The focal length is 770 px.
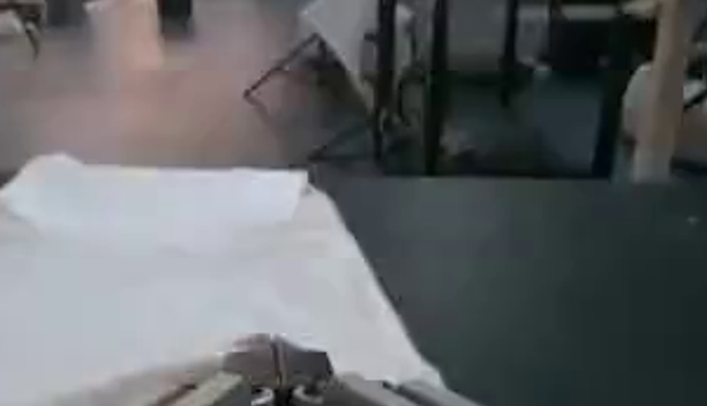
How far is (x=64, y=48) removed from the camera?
14.250ft

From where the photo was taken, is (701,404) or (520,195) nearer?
(701,404)

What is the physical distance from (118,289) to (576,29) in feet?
12.599

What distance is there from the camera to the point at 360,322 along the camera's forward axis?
1.150 feet

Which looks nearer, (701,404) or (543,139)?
(701,404)

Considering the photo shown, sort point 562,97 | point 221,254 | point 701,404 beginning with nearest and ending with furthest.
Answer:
1. point 701,404
2. point 221,254
3. point 562,97

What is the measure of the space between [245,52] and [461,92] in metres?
1.388

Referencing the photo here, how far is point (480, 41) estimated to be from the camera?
4.027m

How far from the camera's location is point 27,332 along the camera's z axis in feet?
1.090

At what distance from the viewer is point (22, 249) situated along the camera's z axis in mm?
400

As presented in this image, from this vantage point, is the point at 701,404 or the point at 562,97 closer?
the point at 701,404

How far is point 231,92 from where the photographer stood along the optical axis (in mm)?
3626

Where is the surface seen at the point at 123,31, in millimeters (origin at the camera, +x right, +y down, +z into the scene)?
(-1486, -1106, 4757)

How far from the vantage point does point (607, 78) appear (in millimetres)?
2407

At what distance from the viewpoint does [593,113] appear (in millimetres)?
3402

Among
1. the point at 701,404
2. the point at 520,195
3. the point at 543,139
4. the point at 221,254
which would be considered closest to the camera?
the point at 701,404

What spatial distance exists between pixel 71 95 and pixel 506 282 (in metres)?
3.489

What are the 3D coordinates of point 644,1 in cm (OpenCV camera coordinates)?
(52.5, -37.1, 147.6)

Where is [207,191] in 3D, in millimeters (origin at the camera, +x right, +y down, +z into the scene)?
(-93, -7, 478)

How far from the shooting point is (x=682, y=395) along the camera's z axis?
12.60 inches

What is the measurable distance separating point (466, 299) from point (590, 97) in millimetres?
3427

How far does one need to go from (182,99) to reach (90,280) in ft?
10.732

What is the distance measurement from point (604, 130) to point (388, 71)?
678mm
